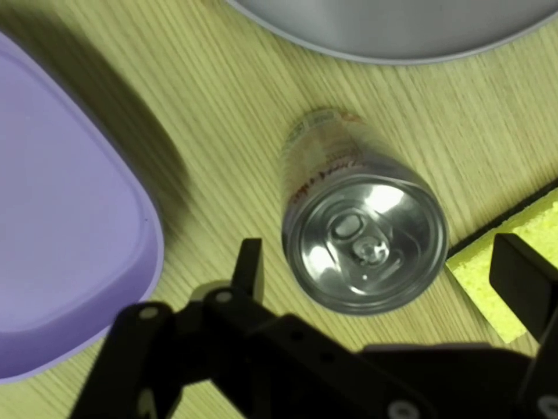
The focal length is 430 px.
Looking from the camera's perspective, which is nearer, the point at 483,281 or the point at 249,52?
the point at 249,52

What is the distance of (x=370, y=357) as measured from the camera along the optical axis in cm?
9.4

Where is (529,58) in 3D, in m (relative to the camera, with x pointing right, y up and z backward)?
(0.129, 0.078, -0.215)

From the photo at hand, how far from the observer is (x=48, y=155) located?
0.231 meters

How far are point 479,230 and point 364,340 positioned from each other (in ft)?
0.340

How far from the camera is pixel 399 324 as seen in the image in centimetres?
28.1

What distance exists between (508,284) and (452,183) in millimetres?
106

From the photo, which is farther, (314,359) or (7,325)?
(7,325)

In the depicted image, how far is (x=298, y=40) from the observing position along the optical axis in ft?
0.648

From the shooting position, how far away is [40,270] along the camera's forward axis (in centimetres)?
25.7

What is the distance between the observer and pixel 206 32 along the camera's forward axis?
0.213m

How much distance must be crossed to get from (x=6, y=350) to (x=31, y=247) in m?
0.065

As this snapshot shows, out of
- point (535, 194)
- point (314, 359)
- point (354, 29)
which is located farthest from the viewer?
point (535, 194)

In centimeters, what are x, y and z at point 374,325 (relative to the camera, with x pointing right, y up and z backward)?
(6.3, -7.7, -28.1)

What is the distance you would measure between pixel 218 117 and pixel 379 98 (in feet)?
0.281

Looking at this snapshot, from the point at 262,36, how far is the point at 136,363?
0.171 m

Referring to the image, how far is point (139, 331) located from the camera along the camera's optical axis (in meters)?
0.102

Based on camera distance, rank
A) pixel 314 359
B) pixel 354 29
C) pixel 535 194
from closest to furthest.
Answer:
pixel 314 359 → pixel 354 29 → pixel 535 194

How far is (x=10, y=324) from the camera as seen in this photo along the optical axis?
0.267 meters

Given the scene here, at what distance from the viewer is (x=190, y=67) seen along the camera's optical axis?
0.219 meters

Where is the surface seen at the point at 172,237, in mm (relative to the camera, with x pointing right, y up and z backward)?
(-63, -17, -255)

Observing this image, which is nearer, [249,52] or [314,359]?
[314,359]

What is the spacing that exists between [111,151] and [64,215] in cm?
6.5
